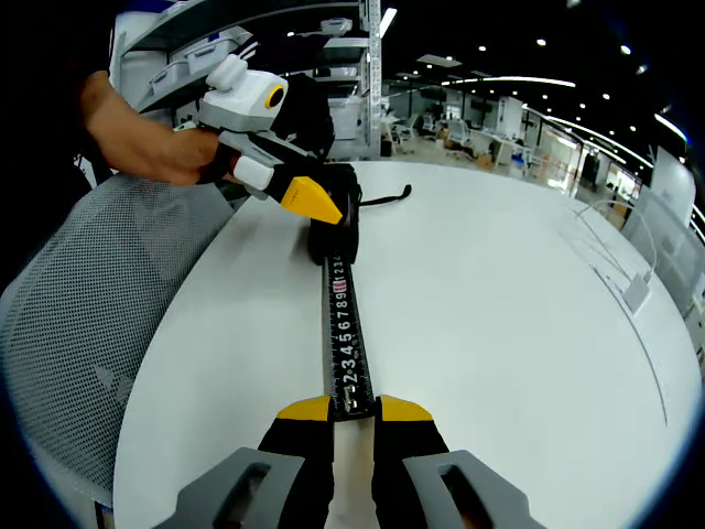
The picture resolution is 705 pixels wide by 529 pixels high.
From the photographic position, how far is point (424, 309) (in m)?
0.18

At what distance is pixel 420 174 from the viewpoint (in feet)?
1.52

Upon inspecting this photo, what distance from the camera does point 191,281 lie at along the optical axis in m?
0.21

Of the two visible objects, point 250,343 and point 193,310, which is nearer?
point 250,343

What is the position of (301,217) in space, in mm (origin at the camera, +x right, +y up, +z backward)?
(-73, 84, -300)

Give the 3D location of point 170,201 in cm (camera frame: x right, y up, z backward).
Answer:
(-23.9, 10.2, -21.8)

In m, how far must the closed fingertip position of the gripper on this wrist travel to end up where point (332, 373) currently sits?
0.02

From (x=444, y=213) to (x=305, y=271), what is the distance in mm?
224

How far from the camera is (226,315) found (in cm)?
17.5

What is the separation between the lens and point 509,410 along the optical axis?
0.370 feet

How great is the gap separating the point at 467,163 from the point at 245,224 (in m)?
4.11

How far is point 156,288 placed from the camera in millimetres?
194

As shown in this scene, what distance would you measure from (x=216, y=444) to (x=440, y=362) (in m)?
0.16

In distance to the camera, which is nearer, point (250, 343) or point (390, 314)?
point (250, 343)

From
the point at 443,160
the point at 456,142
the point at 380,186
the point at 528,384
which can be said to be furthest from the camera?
the point at 456,142

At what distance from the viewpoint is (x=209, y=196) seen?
290 mm

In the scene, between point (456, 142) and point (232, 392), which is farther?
point (456, 142)

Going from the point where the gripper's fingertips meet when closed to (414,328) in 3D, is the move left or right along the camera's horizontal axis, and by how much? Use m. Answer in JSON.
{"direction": "right", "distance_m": 0.040}

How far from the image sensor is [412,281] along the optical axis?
207 mm

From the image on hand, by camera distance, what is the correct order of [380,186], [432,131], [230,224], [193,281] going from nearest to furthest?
1. [193,281]
2. [230,224]
3. [380,186]
4. [432,131]

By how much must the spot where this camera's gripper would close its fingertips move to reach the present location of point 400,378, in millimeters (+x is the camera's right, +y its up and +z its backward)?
(25, -1, -13)

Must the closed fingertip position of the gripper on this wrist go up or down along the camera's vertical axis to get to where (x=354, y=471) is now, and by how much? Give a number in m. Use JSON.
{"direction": "down", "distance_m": 0.040}

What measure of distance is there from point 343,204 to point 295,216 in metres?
0.14

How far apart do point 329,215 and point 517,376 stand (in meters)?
0.19

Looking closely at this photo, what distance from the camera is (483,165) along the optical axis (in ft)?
10.84

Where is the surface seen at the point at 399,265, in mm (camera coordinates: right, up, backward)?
(42, 15, -224)

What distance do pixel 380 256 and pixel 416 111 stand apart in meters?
5.79
